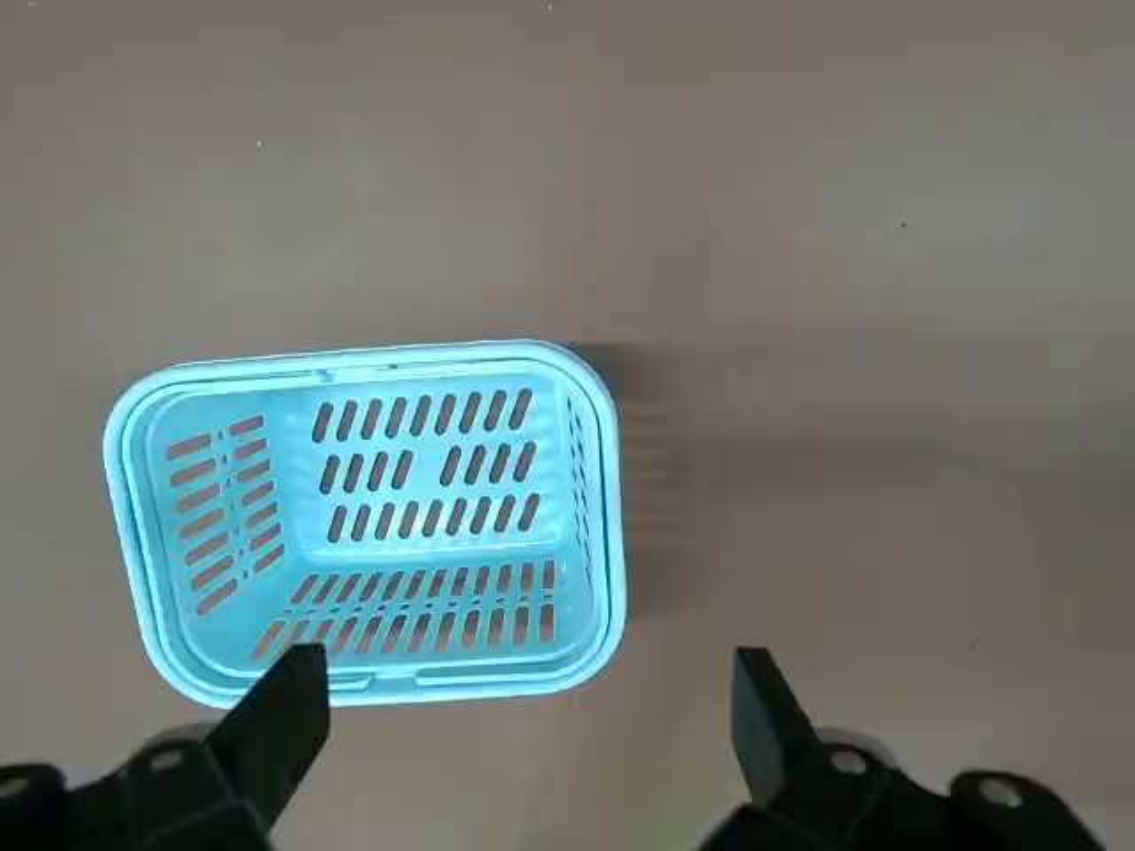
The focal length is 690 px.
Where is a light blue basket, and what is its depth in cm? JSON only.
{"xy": [403, 509], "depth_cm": 62.2}
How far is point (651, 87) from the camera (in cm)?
55.1
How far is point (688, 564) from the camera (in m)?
0.634
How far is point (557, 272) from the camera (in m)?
0.581
